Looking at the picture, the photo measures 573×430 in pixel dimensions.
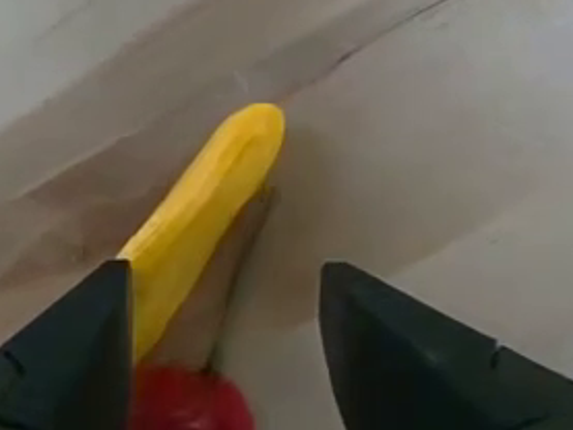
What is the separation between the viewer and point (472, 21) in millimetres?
120

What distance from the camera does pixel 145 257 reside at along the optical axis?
11.0 cm

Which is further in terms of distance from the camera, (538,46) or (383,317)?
(538,46)

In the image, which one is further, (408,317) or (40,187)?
(40,187)

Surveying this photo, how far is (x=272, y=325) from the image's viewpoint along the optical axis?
0.12m

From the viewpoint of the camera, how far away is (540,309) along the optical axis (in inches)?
4.85

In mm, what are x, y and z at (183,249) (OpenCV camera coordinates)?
(-17, 6, 111)

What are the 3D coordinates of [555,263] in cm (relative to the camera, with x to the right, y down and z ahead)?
(4.5, 0.8, 12.3)

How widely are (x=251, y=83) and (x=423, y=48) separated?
0.03m

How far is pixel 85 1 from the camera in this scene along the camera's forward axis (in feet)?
0.38

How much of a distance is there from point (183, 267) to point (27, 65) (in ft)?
0.15

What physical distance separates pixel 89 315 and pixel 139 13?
0.06 meters

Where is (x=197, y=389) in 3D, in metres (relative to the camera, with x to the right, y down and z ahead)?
(-0.014, 0.028, 0.108)

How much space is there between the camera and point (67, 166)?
0.386 ft

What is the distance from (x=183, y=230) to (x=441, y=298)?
46mm

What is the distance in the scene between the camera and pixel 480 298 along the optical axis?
123mm

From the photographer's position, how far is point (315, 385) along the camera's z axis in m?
0.12

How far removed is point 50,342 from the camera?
7.3cm

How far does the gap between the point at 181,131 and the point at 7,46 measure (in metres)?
0.04

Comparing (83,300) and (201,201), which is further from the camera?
(201,201)

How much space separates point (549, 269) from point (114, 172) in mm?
77
